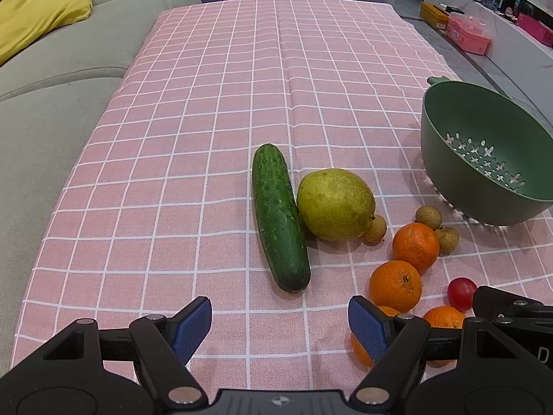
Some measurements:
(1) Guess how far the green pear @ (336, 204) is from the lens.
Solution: approximately 0.246 m
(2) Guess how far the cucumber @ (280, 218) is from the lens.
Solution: approximately 0.264 m
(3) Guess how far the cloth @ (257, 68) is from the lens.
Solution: approximately 0.477 m
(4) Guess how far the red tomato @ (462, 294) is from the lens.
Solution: approximately 0.240 m
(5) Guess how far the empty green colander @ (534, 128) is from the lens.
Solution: approximately 0.300 m
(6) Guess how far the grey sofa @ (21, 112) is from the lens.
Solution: approximately 0.454 m
